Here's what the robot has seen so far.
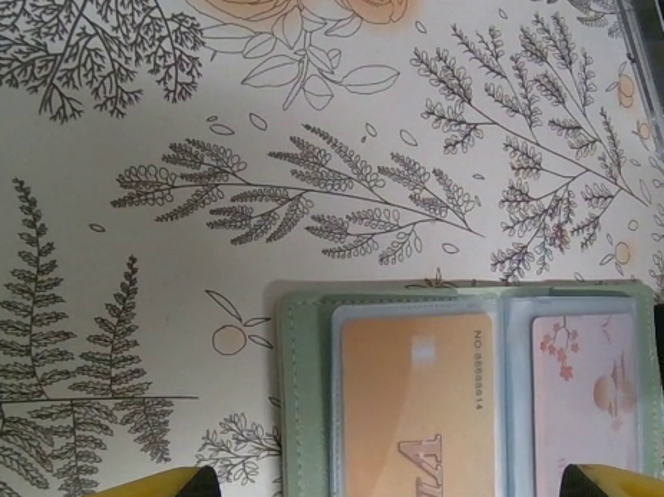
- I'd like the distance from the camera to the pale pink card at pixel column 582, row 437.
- 0.185 m.
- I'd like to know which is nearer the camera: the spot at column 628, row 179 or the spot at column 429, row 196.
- The spot at column 429, row 196.
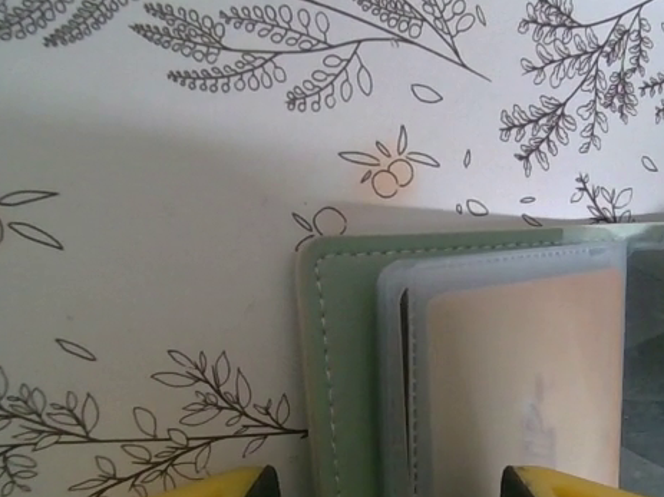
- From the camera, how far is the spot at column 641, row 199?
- 0.125 m.
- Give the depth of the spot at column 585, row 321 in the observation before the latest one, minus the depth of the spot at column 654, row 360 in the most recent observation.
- 0.081 m.
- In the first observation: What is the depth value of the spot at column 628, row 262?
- 0.216 m.
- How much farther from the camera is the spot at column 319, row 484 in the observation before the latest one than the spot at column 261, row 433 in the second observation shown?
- 0.052 m.
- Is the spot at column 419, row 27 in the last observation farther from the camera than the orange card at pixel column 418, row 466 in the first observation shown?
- No.
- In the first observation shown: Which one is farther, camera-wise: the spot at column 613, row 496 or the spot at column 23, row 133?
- The spot at column 23, row 133.
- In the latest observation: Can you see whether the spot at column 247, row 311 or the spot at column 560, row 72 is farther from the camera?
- The spot at column 560, row 72.
